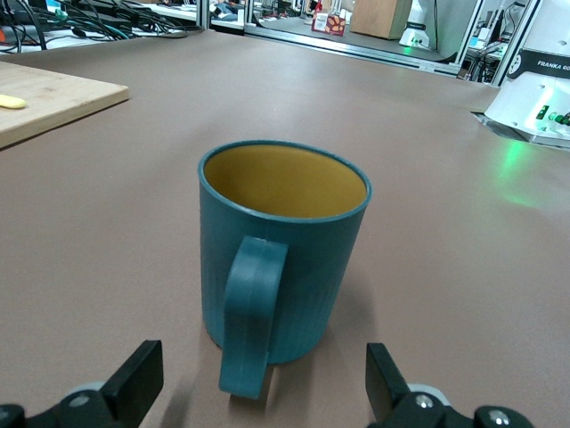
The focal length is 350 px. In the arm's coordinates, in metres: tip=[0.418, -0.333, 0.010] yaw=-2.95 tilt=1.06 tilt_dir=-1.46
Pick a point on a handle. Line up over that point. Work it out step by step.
Handle: pixel (254, 278)
Going straight down, the gripper lands at: (266, 348)
Error right in the image ≈ -0.009 m
Error up in the image ≈ -0.015 m (as if seen from straight overhead; perspective puts the point's pixel above the landing spot)
Image right, in the arm's axes = (cos(yaw), sin(yaw)) = (cos(-2.95), sin(-2.95)) = (-0.982, -0.190)
Image up, in the arm's axes = (-sin(yaw), cos(yaw)) = (0.190, -0.982)
Move = error right × image right + error up × image up = -0.009 × (-0.982, -0.190) + (-0.015) × (0.190, -0.982) = (0.006, 0.016) m
Target = tip + move = (0.418, -0.333) + (0.006, 0.016) = (0.424, -0.317) m
Distance to move = √(0.006² + 0.016²) = 0.017 m
Lined up to begin with (within 0.02 m)? 0.017 < 0.02, so yes
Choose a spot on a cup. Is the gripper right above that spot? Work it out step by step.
Cup: pixel (283, 204)
Going straight down, the gripper lands at: (266, 348)
Error right in the image ≈ 0.004 m
Error up in the image ≈ 0.073 m
Image right, in the arm's axes = (cos(yaw), sin(yaw)) = (cos(-2.95), sin(-2.95)) = (-0.982, -0.190)
Image up, in the arm's axes = (-sin(yaw), cos(yaw)) = (0.190, -0.982)
Move = error right × image right + error up × image up = 0.004 × (-0.982, -0.190) + 0.073 × (0.190, -0.982) = (0.010, -0.072) m
Target = tip + move = (0.418, -0.333) + (0.010, -0.072) = (0.428, -0.405) m
Distance to move = √(0.010² + (-0.072)²) = 0.073 m
Lined up (within 0.02 m)? 0.073 ≥ 0.02, so no
